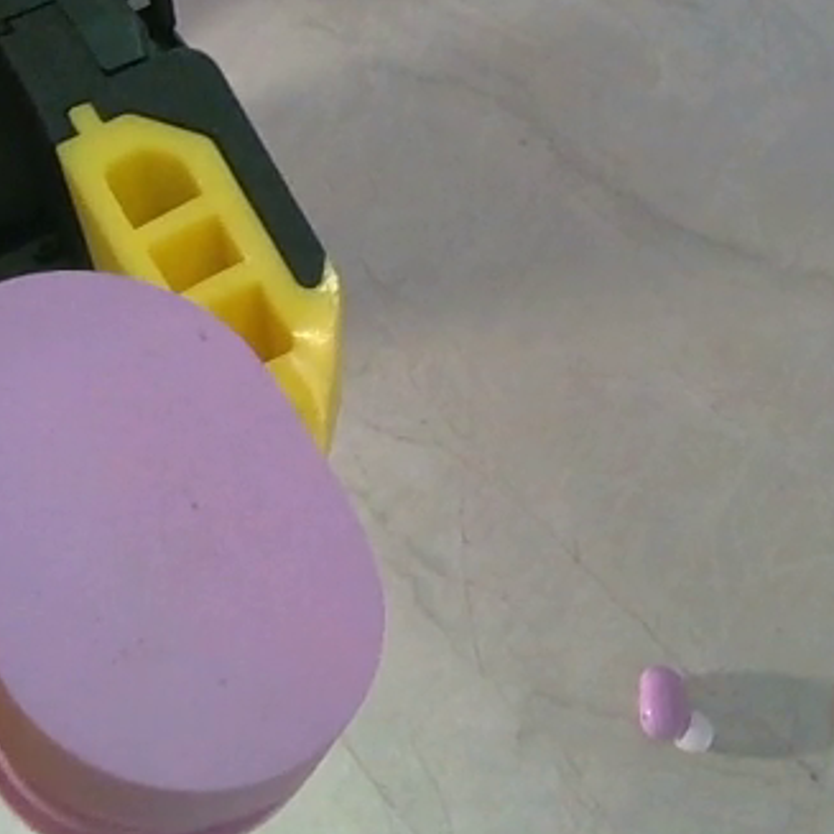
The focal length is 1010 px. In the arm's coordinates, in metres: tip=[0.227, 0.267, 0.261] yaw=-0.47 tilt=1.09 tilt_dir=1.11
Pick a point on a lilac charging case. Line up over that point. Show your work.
Lilac charging case: at (146, 559)
Going straight down, the gripper lands at: (403, 682)
Error right in the image: about -0.024 m
Error up in the image: about 0.009 m
Image right, in the arm's axes = (cos(yaw), sin(yaw)) = (cos(-0.47), sin(-0.47)) = (0.892, -0.453)
Image up, in the arm's axes = (-sin(yaw), cos(yaw)) = (0.453, 0.892)
Move = error right * image right + error up * image up = -0.024 * (0.892, -0.453) + 0.009 * (0.453, 0.892) = (-0.017, 0.019) m
Target = tip + move = (0.227, 0.267) + (-0.017, 0.019) = (0.210, 0.286) m
Length of the move = sqrt((-0.017)^2 + 0.019^2) = 0.025 m
Already lined up (within 0.02 m)? 0.025 >= 0.02, so no
